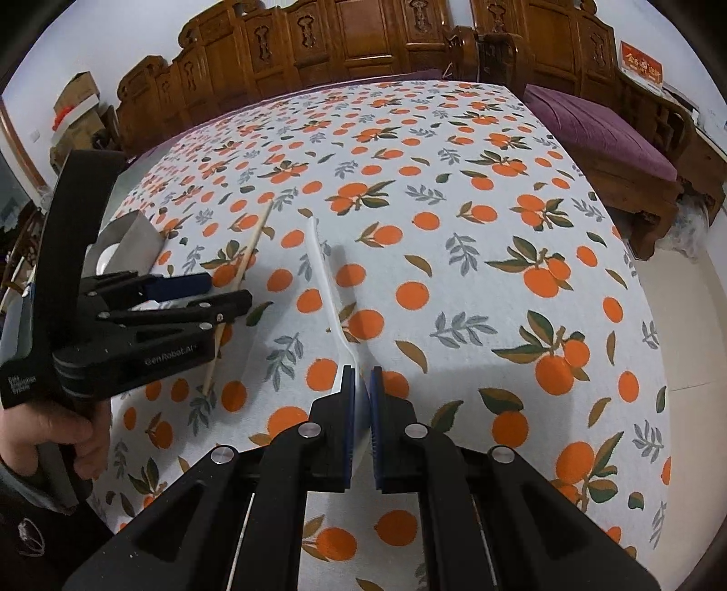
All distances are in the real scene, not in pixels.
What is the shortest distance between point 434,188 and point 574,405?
204 mm

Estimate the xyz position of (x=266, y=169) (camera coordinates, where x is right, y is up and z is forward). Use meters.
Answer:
(-0.120, 0.174, 0.309)

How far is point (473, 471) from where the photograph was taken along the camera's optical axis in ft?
0.217

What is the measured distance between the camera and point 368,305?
17.8cm

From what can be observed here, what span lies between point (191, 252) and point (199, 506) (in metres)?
0.268

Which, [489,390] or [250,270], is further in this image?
[250,270]

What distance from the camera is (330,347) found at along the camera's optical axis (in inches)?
6.61

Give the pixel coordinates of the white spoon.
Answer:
[325,291]

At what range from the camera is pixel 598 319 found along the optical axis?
0.140 metres

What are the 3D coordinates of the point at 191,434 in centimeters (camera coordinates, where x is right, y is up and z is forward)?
(-11.6, -8.7, 15.0)

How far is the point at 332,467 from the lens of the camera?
6.8cm

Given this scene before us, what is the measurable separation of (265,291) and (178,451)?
0.137 meters

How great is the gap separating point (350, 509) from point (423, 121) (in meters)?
0.418

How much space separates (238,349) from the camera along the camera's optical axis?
0.585ft

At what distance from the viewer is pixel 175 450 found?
14.5 centimetres

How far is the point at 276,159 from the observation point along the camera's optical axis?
12.53 inches

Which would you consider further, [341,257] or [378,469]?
[341,257]

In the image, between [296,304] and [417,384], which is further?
[296,304]
